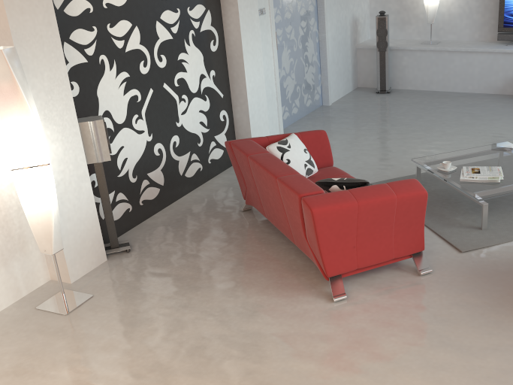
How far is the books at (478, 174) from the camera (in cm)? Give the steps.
Opposite edges: (460, 174), (503, 174)
Real size ≈ 38.2 cm
Size in pixels = 503 − 460 = 43 px
Focal length ≈ 670 px
Depth = focal length × real size / size in pixels = 670 × 38.2 / 43 = 595.2 cm
